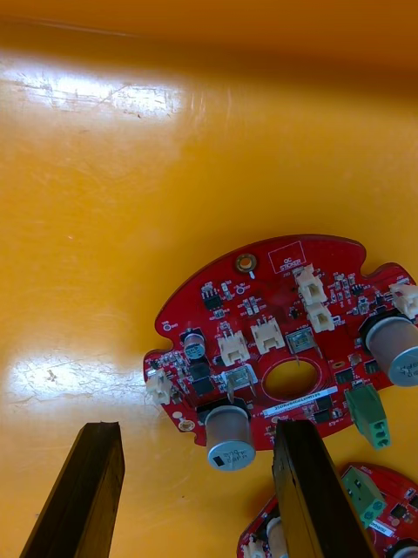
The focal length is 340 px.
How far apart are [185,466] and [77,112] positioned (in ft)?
0.450

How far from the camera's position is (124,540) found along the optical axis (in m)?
0.157

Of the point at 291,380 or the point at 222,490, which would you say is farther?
the point at 222,490

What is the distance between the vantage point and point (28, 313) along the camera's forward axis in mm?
118

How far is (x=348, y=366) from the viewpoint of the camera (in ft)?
0.384

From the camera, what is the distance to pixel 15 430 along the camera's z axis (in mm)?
135

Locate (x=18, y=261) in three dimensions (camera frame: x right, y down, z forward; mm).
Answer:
(-60, -3, 112)

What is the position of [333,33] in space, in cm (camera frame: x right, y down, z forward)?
(3.6, -6.4, 9.2)

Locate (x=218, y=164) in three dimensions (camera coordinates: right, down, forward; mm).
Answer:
(5, -32, 102)

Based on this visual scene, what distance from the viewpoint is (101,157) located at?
0.333 ft

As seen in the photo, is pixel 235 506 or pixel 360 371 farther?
pixel 235 506

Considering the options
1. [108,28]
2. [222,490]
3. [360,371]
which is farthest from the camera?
[222,490]

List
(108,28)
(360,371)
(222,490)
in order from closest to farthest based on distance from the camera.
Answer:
(108,28), (360,371), (222,490)

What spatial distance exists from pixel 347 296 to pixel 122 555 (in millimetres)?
161

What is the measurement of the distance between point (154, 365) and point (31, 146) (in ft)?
0.255

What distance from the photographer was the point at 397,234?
0.359 ft

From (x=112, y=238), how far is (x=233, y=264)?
40 millimetres

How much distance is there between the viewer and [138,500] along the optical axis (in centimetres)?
14.8

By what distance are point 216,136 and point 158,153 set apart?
0.018 meters

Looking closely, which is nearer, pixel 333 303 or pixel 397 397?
pixel 333 303

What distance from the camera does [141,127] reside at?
0.099 m

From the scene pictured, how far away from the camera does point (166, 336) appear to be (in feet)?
0.363
